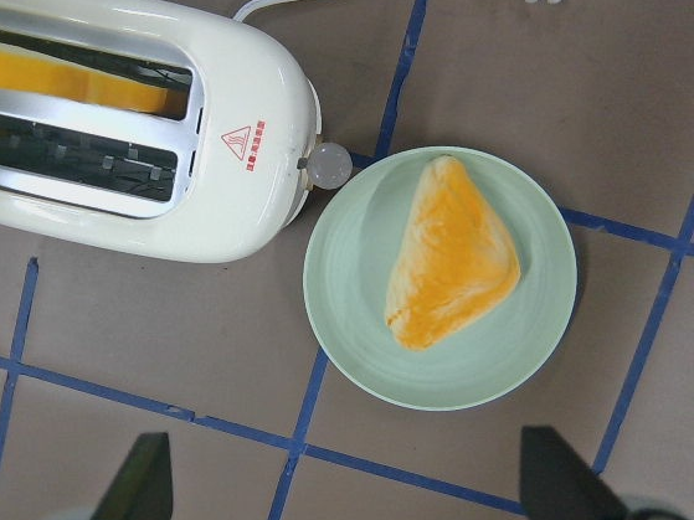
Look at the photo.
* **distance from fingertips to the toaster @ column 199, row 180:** 166 mm
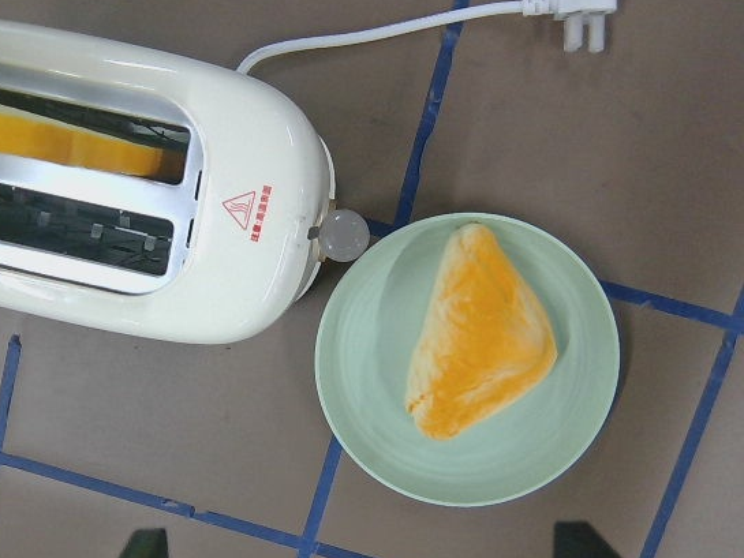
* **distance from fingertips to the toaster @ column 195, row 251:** 163 mm
